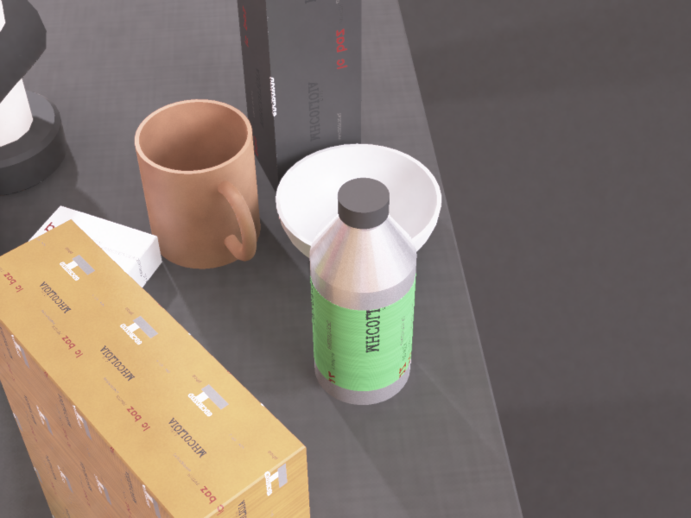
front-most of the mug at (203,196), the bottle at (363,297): the bottle
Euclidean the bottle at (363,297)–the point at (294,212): 18.9 centimetres
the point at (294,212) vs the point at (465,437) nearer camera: the point at (465,437)
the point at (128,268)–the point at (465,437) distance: 26.2 centimetres
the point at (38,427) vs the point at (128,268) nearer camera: the point at (38,427)
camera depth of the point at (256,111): 83.4 centimetres
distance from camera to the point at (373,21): 102.1 centimetres
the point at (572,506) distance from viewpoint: 137.1 centimetres
